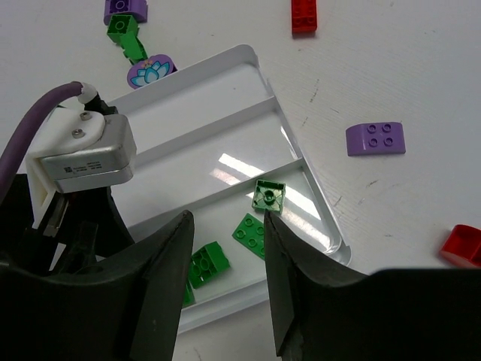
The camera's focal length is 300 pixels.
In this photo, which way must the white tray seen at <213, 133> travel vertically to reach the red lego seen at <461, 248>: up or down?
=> Down.
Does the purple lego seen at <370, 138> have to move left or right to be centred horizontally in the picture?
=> Left.
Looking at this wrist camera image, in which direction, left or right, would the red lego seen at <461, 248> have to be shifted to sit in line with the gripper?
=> Left.
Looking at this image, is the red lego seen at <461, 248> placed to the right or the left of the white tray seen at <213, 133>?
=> Right.
